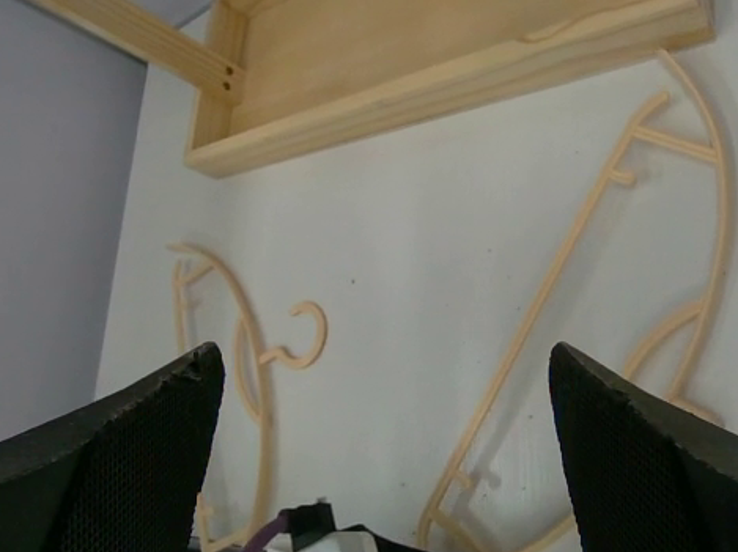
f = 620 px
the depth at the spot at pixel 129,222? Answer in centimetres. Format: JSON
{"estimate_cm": 89.9}

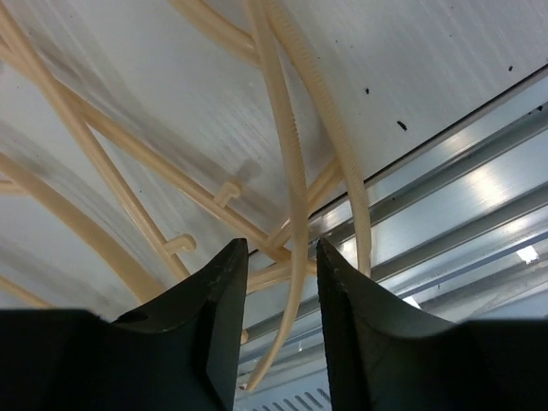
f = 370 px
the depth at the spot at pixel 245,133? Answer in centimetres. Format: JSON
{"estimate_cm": 17.8}

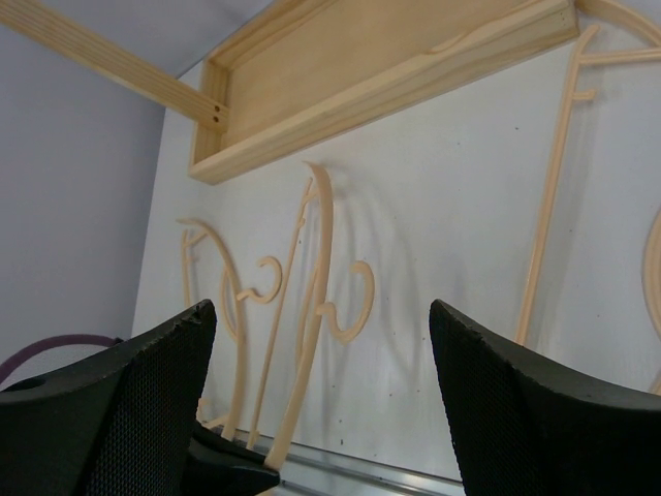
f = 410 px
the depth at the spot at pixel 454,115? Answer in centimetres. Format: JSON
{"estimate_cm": 41.7}

